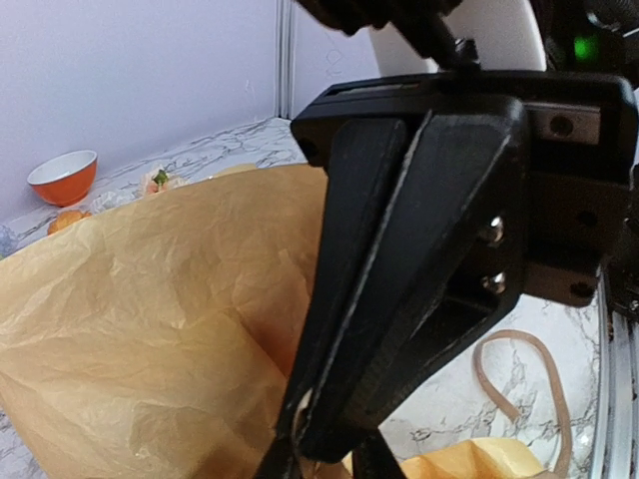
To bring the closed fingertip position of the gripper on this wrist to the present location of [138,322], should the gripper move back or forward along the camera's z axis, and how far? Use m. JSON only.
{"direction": "forward", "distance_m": 0.034}

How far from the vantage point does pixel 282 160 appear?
53.4cm

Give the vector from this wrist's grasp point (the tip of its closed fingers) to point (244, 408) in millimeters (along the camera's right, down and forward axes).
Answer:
(-34, 13, 31)

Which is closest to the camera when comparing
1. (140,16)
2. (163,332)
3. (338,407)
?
(338,407)

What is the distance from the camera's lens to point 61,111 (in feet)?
1.299

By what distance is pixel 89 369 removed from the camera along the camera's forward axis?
101mm

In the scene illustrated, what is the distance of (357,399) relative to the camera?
0.063 metres

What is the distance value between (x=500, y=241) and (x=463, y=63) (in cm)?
4.7

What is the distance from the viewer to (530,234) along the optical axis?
0.087 meters

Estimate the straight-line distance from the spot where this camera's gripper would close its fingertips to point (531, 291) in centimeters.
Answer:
7.5

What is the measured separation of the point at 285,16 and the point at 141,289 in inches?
30.87

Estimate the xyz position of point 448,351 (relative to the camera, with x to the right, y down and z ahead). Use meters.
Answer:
(0.033, 0.028, 0.083)

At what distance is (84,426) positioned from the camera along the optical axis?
8.6 centimetres

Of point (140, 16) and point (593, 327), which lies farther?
point (140, 16)

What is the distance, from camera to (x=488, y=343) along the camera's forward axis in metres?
0.244

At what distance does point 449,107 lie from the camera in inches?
2.69

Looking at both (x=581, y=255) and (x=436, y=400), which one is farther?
(x=436, y=400)

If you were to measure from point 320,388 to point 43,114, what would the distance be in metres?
0.588

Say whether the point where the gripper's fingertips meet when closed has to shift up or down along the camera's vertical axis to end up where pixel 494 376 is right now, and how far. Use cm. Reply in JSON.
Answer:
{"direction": "down", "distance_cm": 4.5}

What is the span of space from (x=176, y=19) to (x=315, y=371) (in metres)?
0.678

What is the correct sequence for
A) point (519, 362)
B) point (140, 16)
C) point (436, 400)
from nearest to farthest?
point (436, 400) < point (519, 362) < point (140, 16)

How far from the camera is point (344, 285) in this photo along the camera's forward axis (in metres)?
0.067

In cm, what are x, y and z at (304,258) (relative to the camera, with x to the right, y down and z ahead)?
(-1.2, 0.7, 18.1)

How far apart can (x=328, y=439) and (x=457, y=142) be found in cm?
6.6

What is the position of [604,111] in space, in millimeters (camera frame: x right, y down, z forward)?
(61, -30, 52)

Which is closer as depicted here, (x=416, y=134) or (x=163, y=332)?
(x=416, y=134)

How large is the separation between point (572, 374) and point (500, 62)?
0.860 feet
